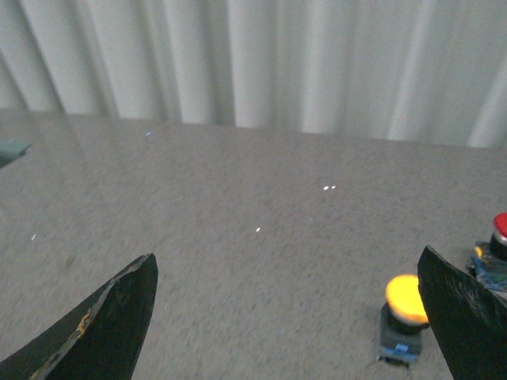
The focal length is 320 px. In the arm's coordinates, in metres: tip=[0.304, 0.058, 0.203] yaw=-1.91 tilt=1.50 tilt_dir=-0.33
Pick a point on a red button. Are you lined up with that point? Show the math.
Red button: pixel (501, 219)
Spot straight below the gripper: below the image
Error right in the image ≈ 0.215 m
Error up in the image ≈ 0.152 m
Image right, in the arm's axes = (cos(yaw), sin(yaw)) = (cos(-1.91), sin(-1.91)) = (-0.333, -0.943)
Image up, in the arm's axes = (-sin(yaw), cos(yaw)) = (0.943, -0.333)
Move = error right · image right + error up · image up = 0.215 · (-0.333, -0.943) + 0.152 · (0.943, -0.333) = (0.072, -0.253) m
New position = tip + move = (0.304, 0.058) + (0.072, -0.253) = (0.376, -0.195) m
Length of the move = √(0.072² + (-0.253)²) = 0.263 m
Lined up (within 0.02 m)? 0.263 ≥ 0.02, so no
